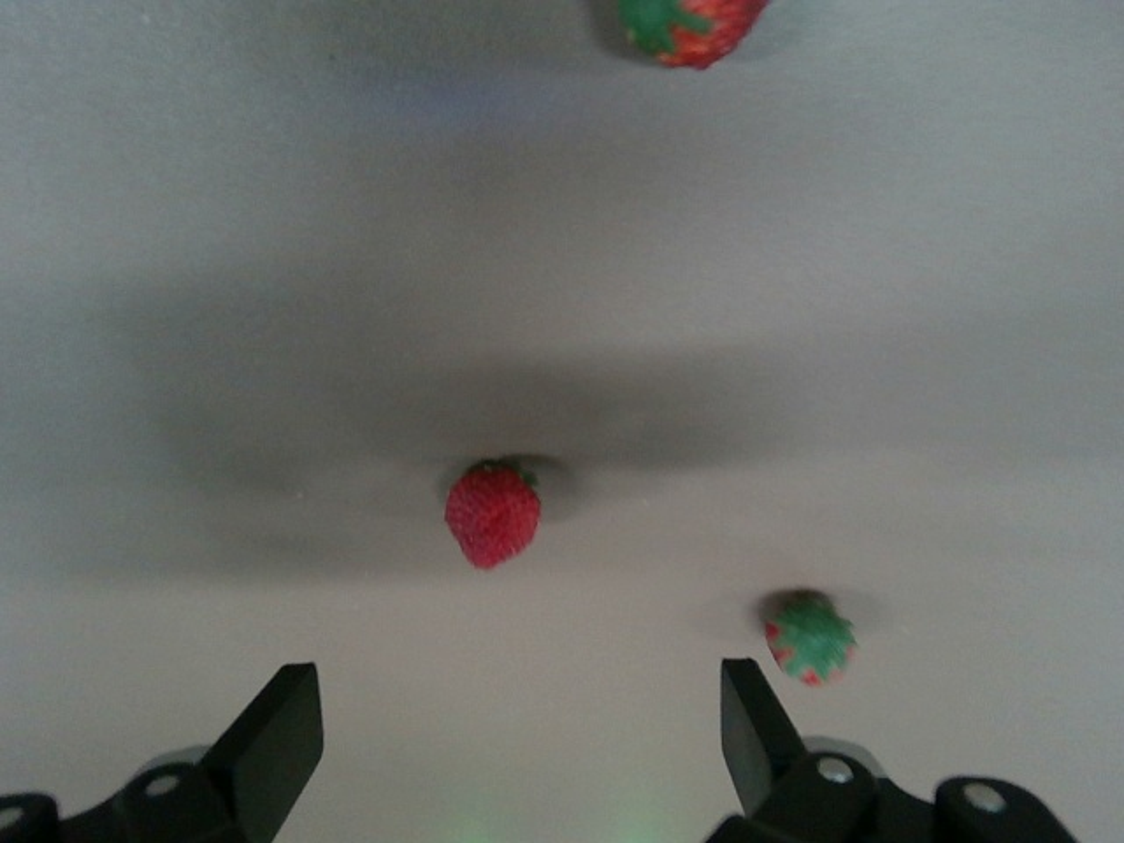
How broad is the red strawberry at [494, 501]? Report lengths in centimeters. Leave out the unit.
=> 3.0
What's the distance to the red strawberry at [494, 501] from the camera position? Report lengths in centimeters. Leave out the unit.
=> 22.4
